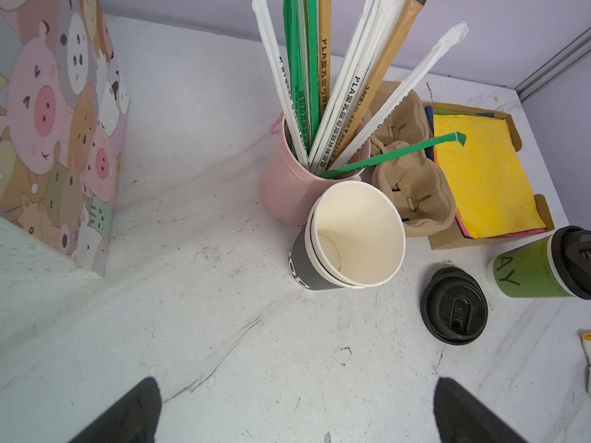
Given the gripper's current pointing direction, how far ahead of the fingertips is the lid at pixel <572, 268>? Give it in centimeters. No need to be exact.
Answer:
Along the tool axis, the lid at pixel <572, 268> sits beyond the tool tip by 22 centimeters.
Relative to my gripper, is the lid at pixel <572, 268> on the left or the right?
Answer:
For alignment with the lid at pixel <572, 268>, the direction of travel is right.
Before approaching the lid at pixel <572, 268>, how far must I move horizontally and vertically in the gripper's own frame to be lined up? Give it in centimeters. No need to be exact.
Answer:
To center the lid at pixel <572, 268> on the tool axis, the gripper moves 33 centimeters to the right and 9 centimeters down.
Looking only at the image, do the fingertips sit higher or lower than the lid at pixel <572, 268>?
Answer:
The fingertips are lower in the image.
